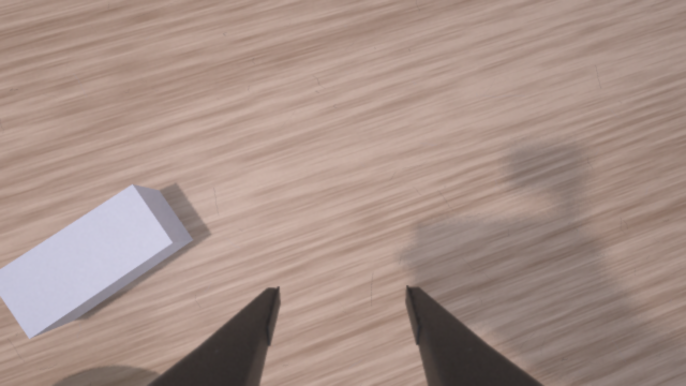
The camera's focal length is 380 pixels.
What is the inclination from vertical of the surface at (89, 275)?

90 deg.

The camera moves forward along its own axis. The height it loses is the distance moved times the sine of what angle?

83 deg.

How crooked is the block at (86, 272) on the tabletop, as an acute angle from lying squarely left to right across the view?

35 deg.

